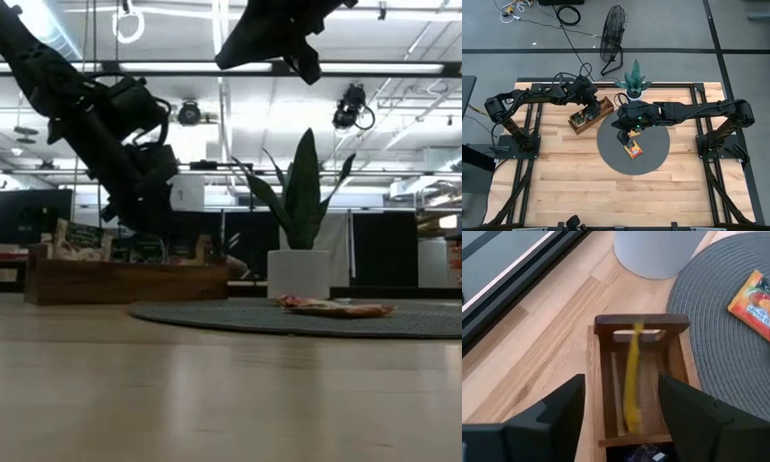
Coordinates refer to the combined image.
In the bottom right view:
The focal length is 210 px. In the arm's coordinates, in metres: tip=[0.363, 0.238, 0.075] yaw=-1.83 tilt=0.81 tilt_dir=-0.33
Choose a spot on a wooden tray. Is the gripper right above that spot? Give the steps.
Wooden tray: at (636, 327)
Where the gripper would land: (610, 409)
Error right in the picture ~ 0.014 m
Error up in the picture ~ 0.048 m
Picture right, in the arm's axes = (cos(yaw), sin(yaw)) = (cos(-1.83), sin(-1.83)) = (-0.256, -0.967)
Picture up, in the arm's axes = (-sin(yaw), cos(yaw)) = (0.967, -0.256)
Move = error right * picture right + error up * picture up = 0.014 * (-0.256, -0.967) + 0.048 * (0.967, -0.256) = (0.043, -0.026) m
Target = tip + move = (0.363, 0.238) + (0.043, -0.026) = (0.406, 0.212) m
Length of the move = sqrt(0.043**2 + (-0.026)**2) = 0.050 m
Lined up (within 0.02 m)? 0.050 >= 0.02, so no
